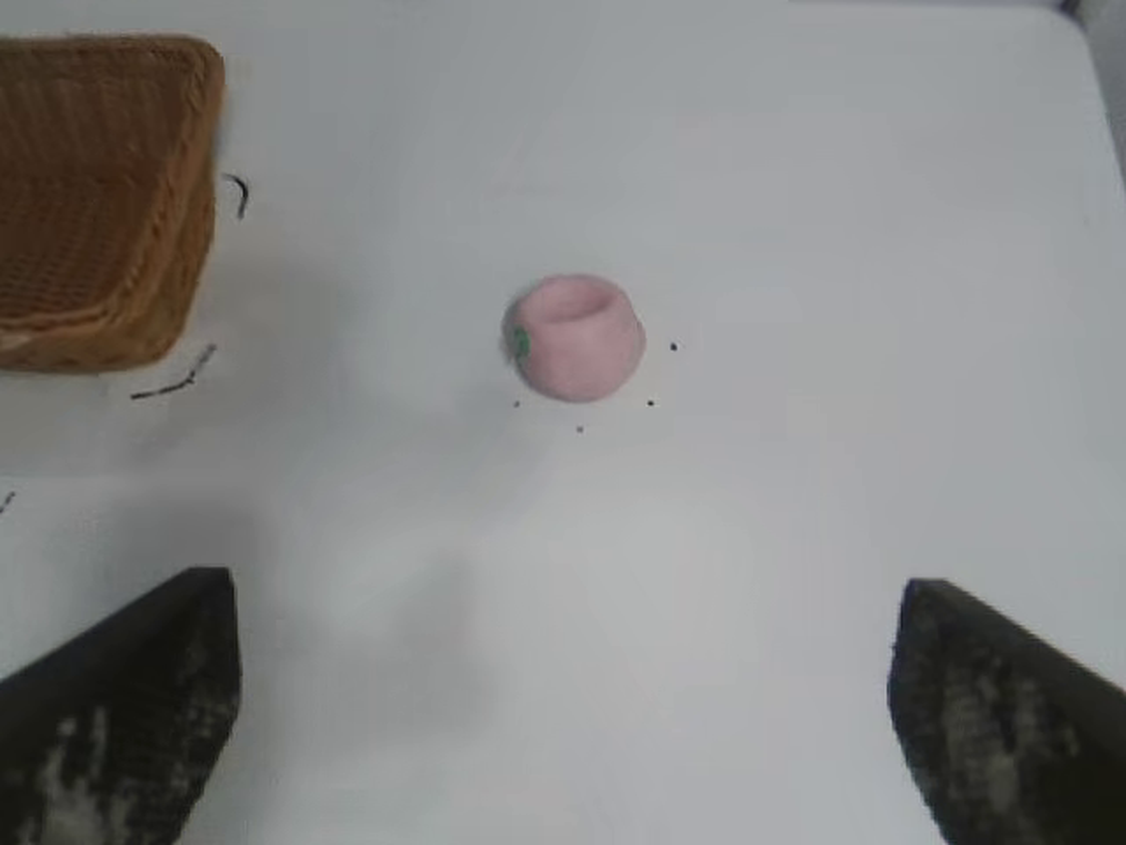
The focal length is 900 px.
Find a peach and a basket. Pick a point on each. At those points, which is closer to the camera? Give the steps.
Peach: at (576, 337), depth ~ 40.1 cm
Basket: at (108, 212), depth ~ 49.3 cm
Depths: 40.1 < 49.3
Answer: peach
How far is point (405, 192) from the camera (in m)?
0.494
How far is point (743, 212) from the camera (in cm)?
47.8
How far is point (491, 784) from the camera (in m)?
0.356
